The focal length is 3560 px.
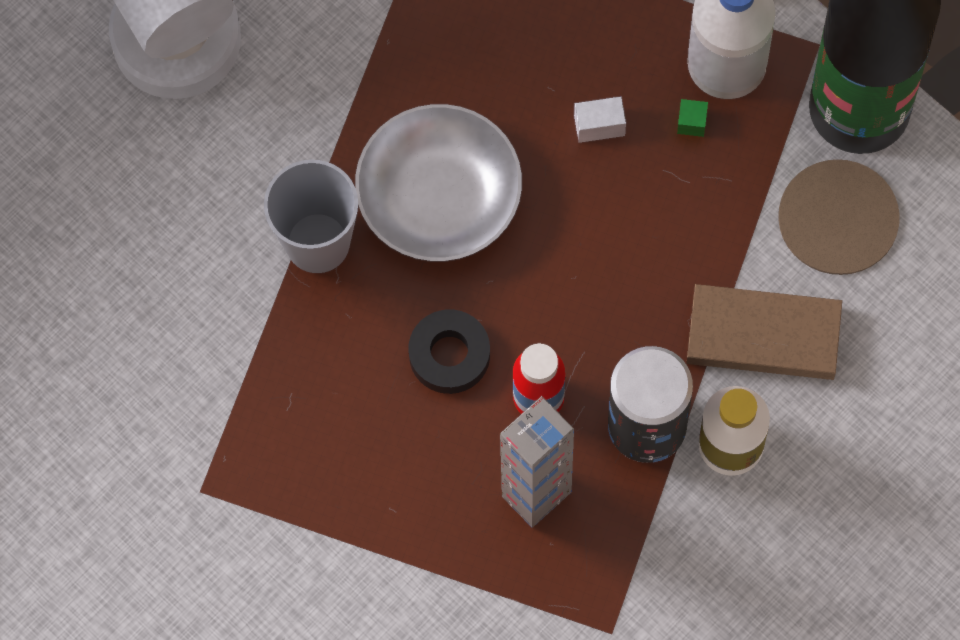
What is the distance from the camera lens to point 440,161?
304.6 cm

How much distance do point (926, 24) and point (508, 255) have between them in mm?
426

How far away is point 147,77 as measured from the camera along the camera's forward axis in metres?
3.04

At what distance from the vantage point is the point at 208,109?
3.07 meters

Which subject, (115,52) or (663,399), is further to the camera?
(115,52)

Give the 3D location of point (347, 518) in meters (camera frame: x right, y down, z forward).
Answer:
(-0.110, 0.165, 2.955)

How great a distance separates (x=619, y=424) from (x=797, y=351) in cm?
18.0

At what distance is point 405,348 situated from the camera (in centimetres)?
299.9

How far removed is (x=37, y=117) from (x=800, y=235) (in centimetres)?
66.4

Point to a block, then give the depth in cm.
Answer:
(600, 119), 302.7 cm

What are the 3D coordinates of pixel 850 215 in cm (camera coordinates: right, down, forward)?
(31.5, -8.9, 302.7)

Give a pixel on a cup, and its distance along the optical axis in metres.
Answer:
[312, 213], 3.030 metres

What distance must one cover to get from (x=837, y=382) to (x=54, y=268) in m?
0.67

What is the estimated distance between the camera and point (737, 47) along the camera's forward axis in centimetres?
295.7

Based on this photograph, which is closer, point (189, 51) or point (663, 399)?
point (663, 399)

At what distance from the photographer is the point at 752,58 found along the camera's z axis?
2.99m

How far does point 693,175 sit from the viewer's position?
3.04 meters

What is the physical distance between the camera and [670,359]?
9.401 ft
